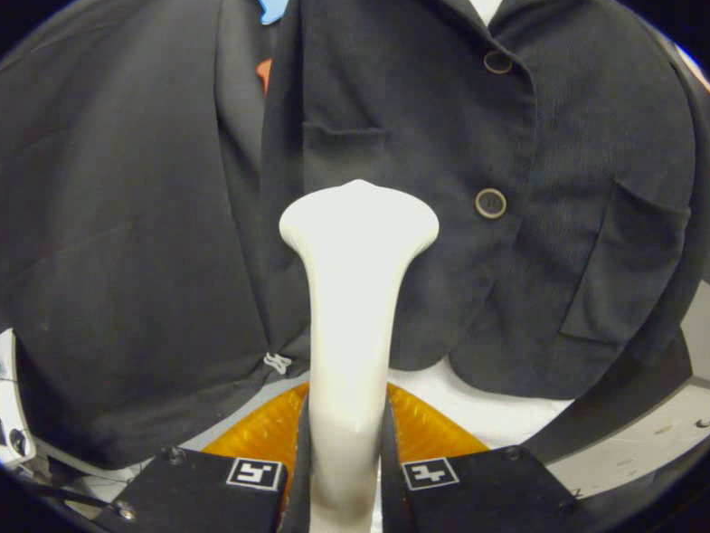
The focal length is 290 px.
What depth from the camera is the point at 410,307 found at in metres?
0.256

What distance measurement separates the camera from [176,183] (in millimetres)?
656

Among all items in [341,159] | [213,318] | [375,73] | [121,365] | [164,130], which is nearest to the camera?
[375,73]

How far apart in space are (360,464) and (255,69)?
2.933 ft

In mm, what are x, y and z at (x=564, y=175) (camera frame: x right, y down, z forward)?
(147, -73, 154)

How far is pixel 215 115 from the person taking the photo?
656 mm

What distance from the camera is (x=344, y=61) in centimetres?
19.0

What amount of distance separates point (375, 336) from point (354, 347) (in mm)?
11

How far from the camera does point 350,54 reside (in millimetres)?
183

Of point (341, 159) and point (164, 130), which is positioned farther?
point (164, 130)

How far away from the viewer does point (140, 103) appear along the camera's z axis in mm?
445

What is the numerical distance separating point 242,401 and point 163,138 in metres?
1.267

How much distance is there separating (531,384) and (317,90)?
0.379m

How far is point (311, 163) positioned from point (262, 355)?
4.140 feet

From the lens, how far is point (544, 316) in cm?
20.0

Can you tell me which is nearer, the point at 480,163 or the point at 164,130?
the point at 480,163

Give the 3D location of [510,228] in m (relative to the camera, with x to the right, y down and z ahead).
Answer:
(0.116, -0.033, 0.194)

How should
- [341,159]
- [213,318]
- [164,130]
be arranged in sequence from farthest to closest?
1. [213,318]
2. [164,130]
3. [341,159]

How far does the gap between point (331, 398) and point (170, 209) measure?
0.797 meters

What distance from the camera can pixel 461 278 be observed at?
22.5 cm

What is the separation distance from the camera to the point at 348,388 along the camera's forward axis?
4.23 inches

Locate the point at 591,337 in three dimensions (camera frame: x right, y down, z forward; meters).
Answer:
(0.209, 0.071, 0.184)

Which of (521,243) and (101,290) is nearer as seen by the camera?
(521,243)
